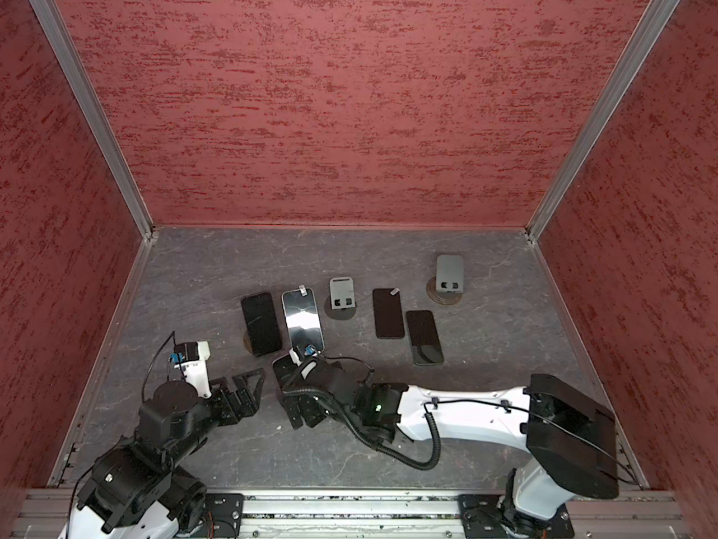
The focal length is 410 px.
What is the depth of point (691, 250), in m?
0.74
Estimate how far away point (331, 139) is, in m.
1.02
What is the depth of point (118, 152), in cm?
105.3
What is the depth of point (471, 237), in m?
1.21
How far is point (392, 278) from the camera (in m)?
1.12
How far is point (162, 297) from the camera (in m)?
1.07
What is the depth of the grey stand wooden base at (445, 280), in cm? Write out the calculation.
Endpoints: (445, 253), (445, 306)
True span ≈ 13.9 cm
Span in pixels = 306 − 253 = 53 px
Distance from the camera = focal length × true span / span in pixels = 410 × 13.9 / 53 = 107.5 cm
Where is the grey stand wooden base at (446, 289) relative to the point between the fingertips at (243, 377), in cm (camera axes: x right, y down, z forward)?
45.7, -14.5, 28.8
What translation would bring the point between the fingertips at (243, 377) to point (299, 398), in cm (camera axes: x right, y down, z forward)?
10.3, 3.0, -2.2
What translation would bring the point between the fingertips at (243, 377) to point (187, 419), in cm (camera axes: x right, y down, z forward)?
-3.5, 0.2, -19.6
